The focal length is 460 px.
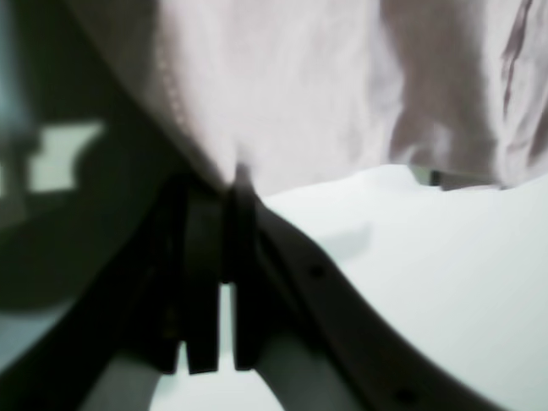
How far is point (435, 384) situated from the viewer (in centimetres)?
6.0

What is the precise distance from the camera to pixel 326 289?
7.6 centimetres

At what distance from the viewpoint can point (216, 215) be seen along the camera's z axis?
9.4 cm

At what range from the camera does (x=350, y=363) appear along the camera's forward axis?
0.06 meters

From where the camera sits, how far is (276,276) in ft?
0.27

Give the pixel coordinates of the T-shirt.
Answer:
(353, 22)

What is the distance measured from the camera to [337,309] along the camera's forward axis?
72mm

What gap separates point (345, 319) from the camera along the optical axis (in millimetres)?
70
